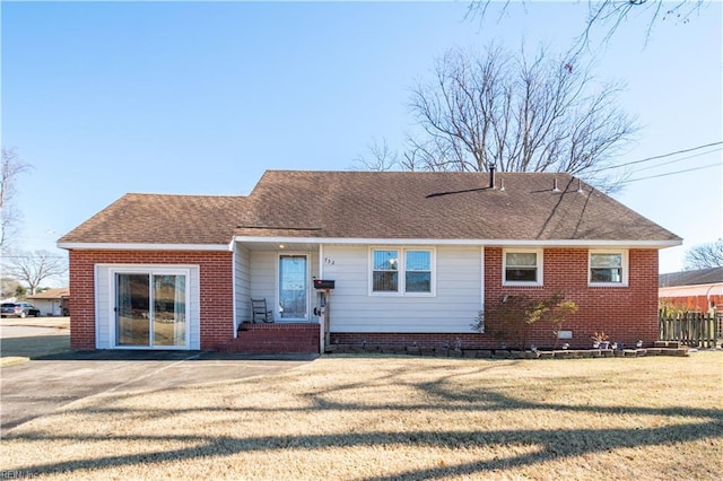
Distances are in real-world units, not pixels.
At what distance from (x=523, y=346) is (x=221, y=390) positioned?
7688mm

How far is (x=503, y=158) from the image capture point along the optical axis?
82.5 ft

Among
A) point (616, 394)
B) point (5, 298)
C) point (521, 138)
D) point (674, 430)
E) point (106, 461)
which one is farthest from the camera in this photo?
point (5, 298)

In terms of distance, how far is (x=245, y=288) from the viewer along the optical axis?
1189 cm

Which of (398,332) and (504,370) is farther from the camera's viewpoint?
(398,332)

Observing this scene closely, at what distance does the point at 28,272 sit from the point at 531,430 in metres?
84.1

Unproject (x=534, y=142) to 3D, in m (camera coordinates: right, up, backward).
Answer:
(10.26, 5.78, -24.89)

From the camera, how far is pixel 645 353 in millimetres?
10234

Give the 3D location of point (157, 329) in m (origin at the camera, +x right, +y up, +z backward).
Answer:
(-5.16, -2.24, -10.65)

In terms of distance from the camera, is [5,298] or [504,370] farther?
[5,298]

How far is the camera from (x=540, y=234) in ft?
36.8

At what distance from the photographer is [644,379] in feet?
23.7

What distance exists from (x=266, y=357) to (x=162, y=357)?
92.1 inches

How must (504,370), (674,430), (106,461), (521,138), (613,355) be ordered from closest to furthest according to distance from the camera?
1. (106,461)
2. (674,430)
3. (504,370)
4. (613,355)
5. (521,138)

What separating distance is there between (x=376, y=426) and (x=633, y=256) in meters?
9.95

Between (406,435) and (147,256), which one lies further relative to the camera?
(147,256)

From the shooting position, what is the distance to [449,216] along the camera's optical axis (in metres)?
12.2

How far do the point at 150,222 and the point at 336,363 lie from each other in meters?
6.49

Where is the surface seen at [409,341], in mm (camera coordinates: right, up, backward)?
(1272, -2680, -11148)

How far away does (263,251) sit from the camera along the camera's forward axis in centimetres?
1252

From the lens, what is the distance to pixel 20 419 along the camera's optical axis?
16.9 ft

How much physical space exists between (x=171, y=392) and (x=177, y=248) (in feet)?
16.1

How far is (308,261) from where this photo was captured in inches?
494
